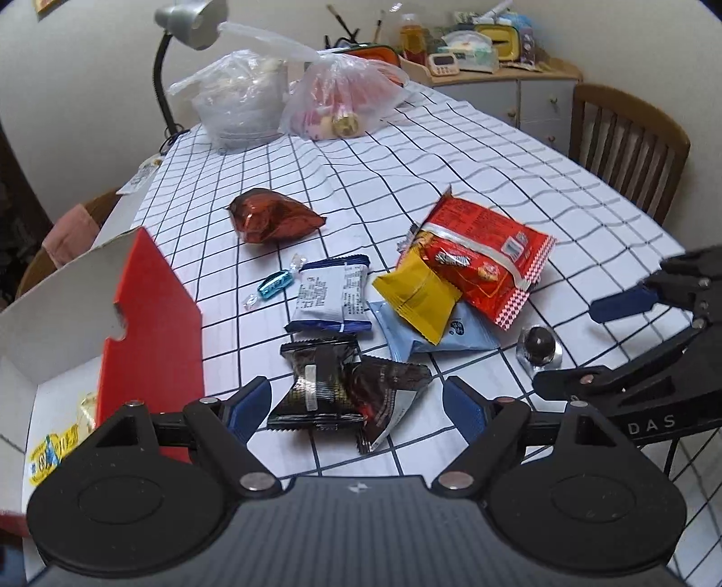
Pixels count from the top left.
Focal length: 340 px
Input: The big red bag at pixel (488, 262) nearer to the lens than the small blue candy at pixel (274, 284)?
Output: Yes.
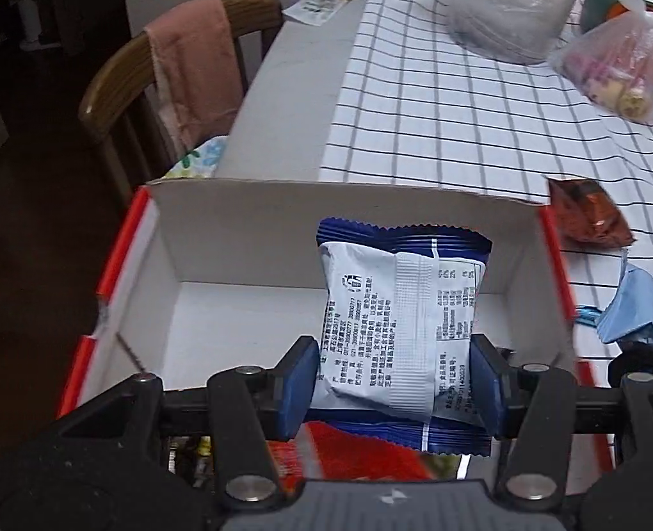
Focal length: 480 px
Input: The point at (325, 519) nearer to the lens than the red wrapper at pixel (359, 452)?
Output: Yes.
